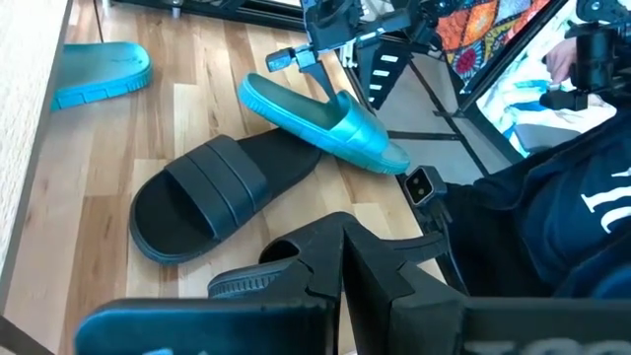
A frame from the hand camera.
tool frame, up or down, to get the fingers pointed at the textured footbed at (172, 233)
Go down.

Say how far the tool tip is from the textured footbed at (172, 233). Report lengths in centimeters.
About 24.1 cm straight-line.

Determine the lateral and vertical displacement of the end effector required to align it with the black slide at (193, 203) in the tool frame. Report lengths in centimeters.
Shift 13.5 cm to the left and 7.6 cm down.

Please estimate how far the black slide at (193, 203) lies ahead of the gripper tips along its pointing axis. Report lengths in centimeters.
Close to 19.6 cm.

